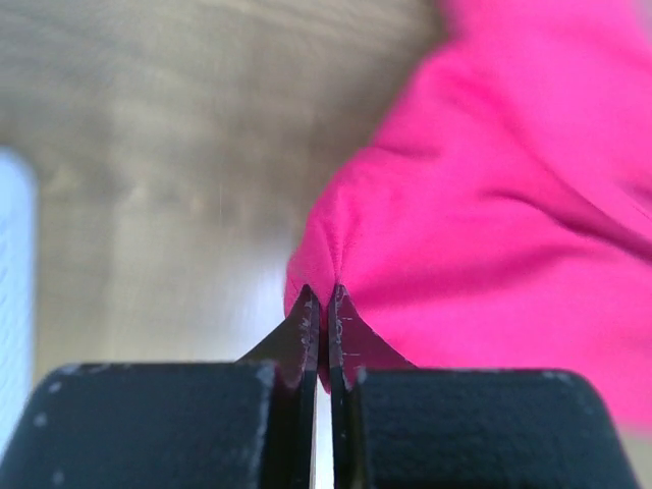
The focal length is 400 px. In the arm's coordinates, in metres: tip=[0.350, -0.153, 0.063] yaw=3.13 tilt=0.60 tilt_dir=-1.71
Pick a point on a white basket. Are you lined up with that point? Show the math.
White basket: at (16, 177)
Where the gripper would land if lowered vertically: (316, 247)
Error right in the image ≈ -0.128 m
Error up in the image ≈ 0.039 m
Image right, in the arm's axes = (cos(yaw), sin(yaw)) = (cos(3.13), sin(3.13)) = (-1.000, 0.012)
Image up, in the arm's axes = (-sin(yaw), cos(yaw)) = (-0.012, -1.000)
Move = error right · image right + error up · image up = -0.128 · (-1.000, 0.012) + 0.039 · (-0.012, -1.000) = (0.128, -0.041) m
Goal = tip + move = (0.350, -0.153) + (0.128, -0.041) = (0.478, -0.194) m
Distance to move = √(0.128² + (-0.041)²) = 0.134 m
Lined up (within 0.02 m)? 0.134 ≥ 0.02, so no
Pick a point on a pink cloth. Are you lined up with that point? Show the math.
Pink cloth: at (483, 233)
Where the gripper would land if lowered vertically: (316, 247)
Error right in the image ≈ 0.086 m
Error up in the image ≈ 0.005 m
Image right, in the arm's axes = (cos(yaw), sin(yaw)) = (cos(3.13), sin(3.13)) = (-1.000, 0.012)
Image up, in the arm's axes = (-sin(yaw), cos(yaw)) = (-0.012, -1.000)
Move = error right · image right + error up · image up = 0.086 · (-1.000, 0.012) + 0.005 · (-0.012, -1.000) = (-0.086, -0.004) m
Goal = tip + move = (0.350, -0.153) + (-0.086, -0.004) = (0.264, -0.157) m
Distance to move = √((-0.086)² + (-0.004)²) = 0.086 m
Lined up (within 0.02 m)? 0.086 ≥ 0.02, so no
